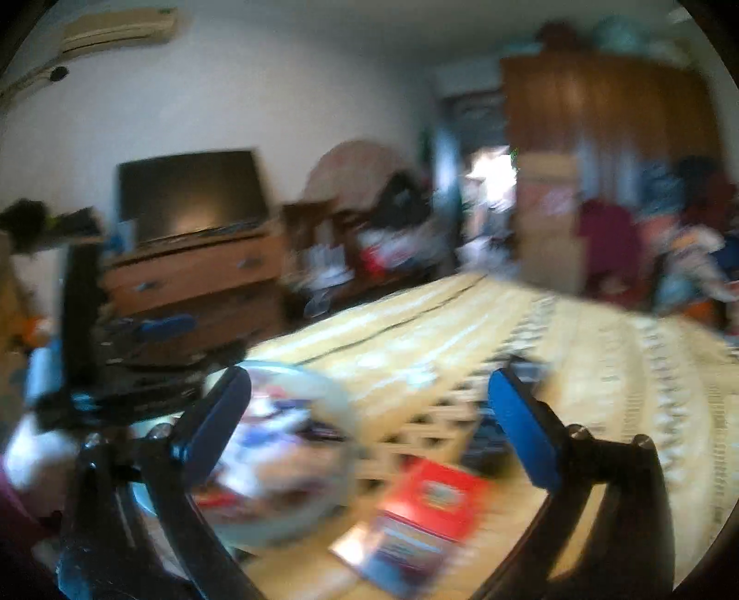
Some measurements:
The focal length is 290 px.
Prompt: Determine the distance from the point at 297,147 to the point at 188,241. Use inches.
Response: 42.0in

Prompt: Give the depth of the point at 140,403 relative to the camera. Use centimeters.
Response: 10.6cm

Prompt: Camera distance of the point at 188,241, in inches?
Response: 40.9in

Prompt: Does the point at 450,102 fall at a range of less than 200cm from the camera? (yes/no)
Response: no

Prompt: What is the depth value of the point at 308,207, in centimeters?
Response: 181.0cm

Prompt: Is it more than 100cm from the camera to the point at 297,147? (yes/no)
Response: yes

